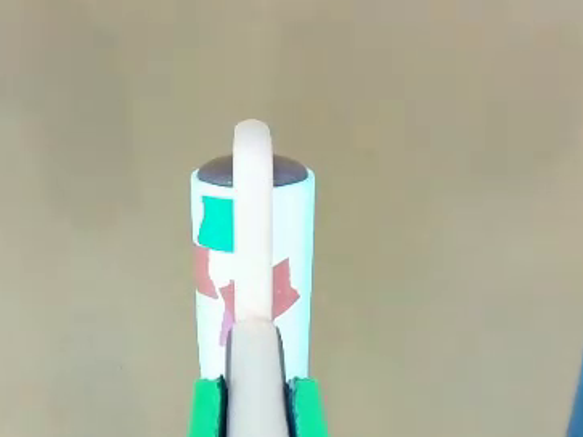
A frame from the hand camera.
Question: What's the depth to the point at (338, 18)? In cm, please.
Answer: 35.7 cm.

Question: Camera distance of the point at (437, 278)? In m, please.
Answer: 0.391 m.

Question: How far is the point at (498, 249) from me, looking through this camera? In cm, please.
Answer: 39.2 cm.

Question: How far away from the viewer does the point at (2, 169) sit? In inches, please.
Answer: 13.8 in.

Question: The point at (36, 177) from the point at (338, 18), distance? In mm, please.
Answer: 220 mm.

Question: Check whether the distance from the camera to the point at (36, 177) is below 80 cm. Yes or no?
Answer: Yes.

